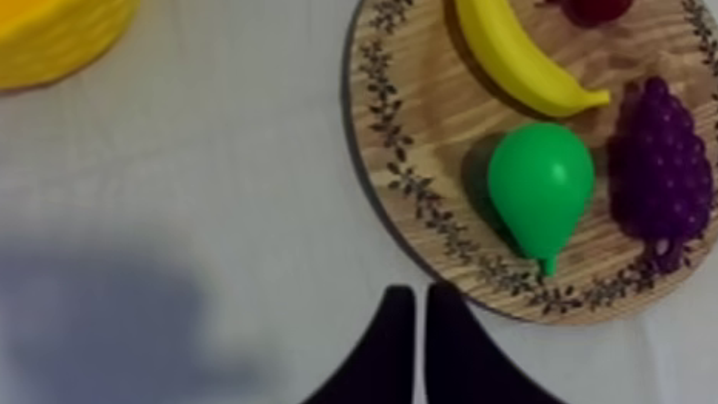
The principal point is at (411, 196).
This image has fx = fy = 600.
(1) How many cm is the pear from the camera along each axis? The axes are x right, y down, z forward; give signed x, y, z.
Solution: (8.2, -1.0, 37.0)
